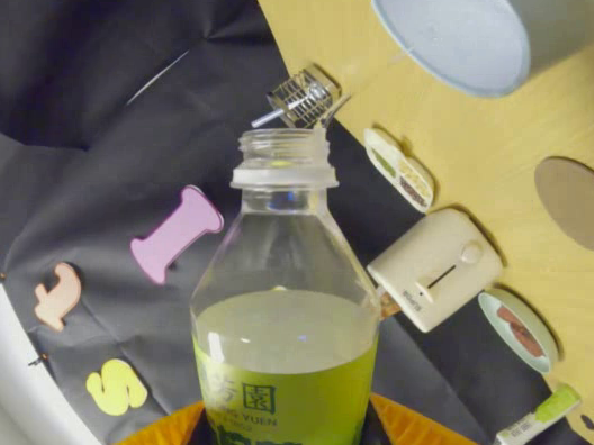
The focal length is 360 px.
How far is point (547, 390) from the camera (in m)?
0.647
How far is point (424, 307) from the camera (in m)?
0.447
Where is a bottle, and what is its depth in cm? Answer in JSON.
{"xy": [286, 305], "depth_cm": 9.6}
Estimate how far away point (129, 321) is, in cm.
96.0
